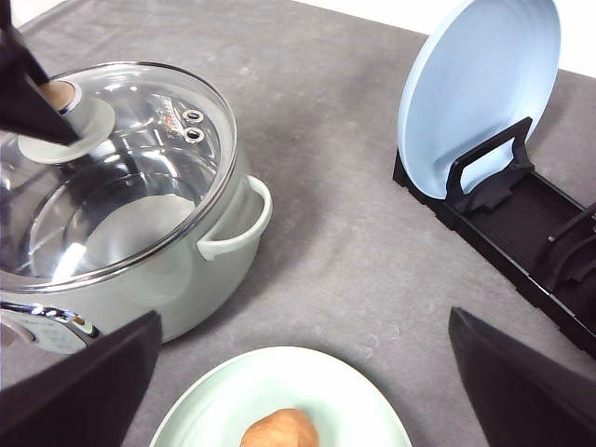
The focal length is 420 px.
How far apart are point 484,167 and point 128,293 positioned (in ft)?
1.211

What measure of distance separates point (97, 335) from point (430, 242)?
315 millimetres

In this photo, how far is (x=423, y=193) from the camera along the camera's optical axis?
45.3 centimetres

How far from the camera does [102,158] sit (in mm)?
438

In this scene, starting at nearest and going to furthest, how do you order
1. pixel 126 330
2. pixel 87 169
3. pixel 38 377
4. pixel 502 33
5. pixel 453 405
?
1. pixel 38 377
2. pixel 126 330
3. pixel 453 405
4. pixel 502 33
5. pixel 87 169

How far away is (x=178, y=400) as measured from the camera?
33.0 centimetres

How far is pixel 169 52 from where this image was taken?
2.183 feet

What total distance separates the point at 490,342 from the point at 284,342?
30.2cm

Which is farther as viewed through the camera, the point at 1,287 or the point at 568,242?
the point at 568,242

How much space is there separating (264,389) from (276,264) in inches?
4.91

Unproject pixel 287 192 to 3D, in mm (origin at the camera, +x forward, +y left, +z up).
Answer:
(485, 22, 35)

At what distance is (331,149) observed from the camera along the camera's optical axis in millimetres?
522

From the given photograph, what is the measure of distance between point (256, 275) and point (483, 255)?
0.744 feet

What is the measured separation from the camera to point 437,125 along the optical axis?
0.406 metres

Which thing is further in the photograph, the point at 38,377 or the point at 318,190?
the point at 318,190

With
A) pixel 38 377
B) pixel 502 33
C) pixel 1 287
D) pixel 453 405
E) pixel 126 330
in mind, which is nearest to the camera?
pixel 38 377

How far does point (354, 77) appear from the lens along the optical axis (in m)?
0.602

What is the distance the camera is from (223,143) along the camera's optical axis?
1.143ft

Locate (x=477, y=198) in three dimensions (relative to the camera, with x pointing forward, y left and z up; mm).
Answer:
(438, -177, 24)

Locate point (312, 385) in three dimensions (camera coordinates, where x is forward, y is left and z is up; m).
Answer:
(0.349, -0.005, -0.134)

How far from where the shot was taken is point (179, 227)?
0.293 m

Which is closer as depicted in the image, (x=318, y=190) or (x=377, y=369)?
(x=377, y=369)

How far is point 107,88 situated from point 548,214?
0.450 meters
